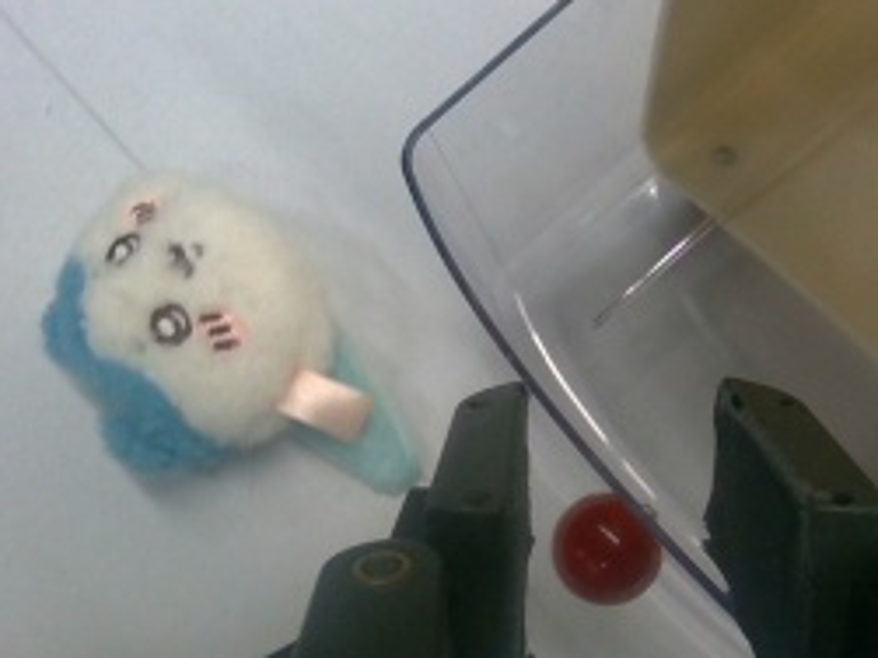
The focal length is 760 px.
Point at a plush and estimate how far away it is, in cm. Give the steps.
Pixel: (187, 323)
Edge pixels: (102, 427), (325, 303)
Size in pixels = sqrt((325 - 102)^2 + (427 - 303)^2) = 255 px
Physical size: about 5.1 cm
Distance from the camera = focal length * physical size / size in pixels = 760 * 5.1 / 255 = 15.2 cm
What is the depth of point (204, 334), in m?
0.147
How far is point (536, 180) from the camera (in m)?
0.191
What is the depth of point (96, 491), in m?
0.170
